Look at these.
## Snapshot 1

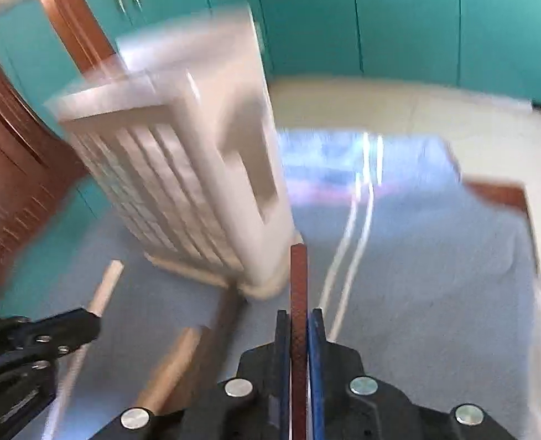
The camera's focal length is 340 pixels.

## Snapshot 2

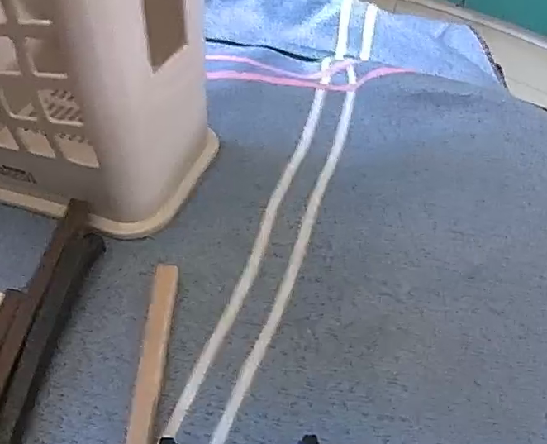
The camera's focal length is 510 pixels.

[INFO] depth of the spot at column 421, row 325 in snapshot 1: 0.175 m
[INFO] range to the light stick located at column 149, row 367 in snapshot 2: 0.131 m
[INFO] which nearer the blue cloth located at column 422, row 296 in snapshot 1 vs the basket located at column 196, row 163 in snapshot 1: the basket
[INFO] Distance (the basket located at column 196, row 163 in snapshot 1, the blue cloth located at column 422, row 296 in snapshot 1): 0.148 m
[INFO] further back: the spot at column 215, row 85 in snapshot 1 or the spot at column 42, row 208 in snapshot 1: the spot at column 42, row 208 in snapshot 1
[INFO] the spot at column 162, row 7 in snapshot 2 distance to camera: 0.142 m
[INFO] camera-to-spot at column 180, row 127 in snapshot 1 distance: 0.141 m
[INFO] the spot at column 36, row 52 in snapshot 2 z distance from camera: 0.119 m
